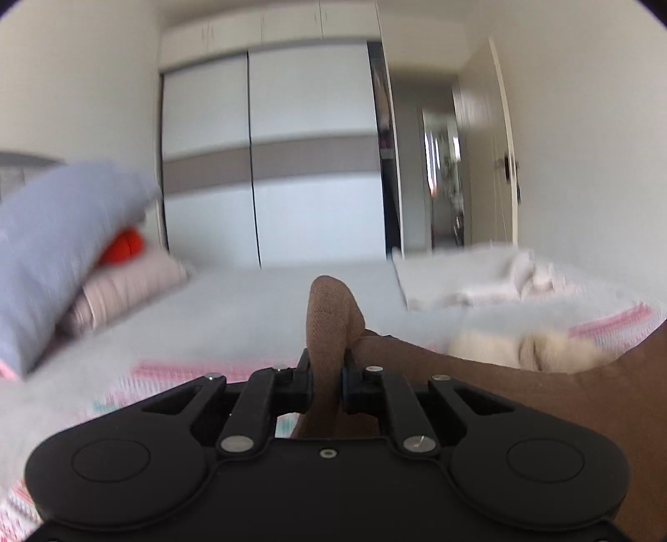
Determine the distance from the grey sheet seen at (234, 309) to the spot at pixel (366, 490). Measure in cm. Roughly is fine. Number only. 76
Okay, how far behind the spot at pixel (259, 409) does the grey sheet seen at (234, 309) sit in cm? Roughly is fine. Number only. 69
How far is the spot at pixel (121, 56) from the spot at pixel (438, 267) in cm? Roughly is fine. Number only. 224
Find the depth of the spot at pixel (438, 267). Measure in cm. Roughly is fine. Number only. 101
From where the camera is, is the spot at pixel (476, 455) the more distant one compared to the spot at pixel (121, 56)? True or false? false
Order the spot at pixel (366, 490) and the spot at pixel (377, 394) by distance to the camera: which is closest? spot at pixel (366, 490)
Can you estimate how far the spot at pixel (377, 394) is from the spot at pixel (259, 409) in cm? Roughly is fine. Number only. 4
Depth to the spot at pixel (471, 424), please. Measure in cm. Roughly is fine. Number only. 6
